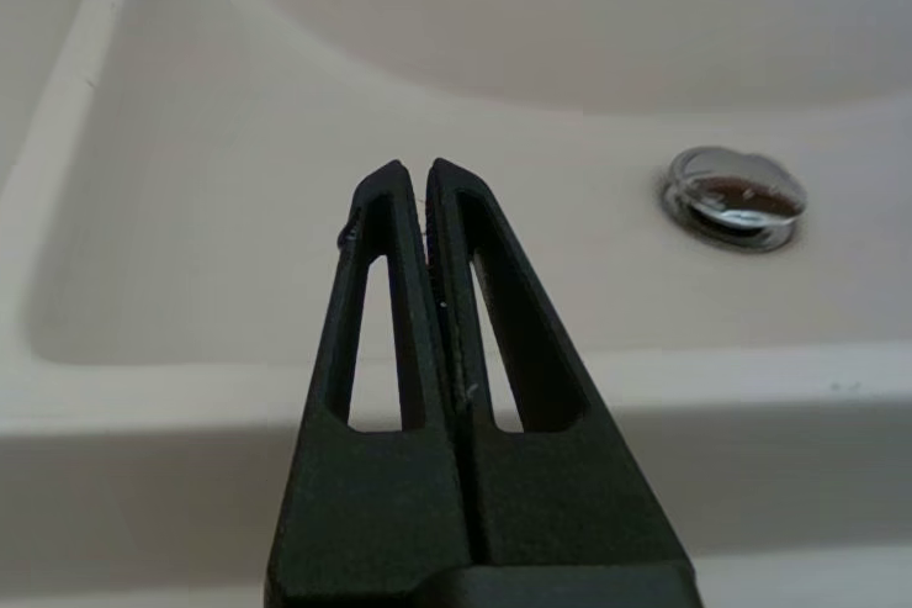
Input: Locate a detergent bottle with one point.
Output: I can't spot any detergent bottle.
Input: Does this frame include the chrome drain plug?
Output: Yep.
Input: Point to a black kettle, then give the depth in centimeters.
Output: I don't see any black kettle in this image.
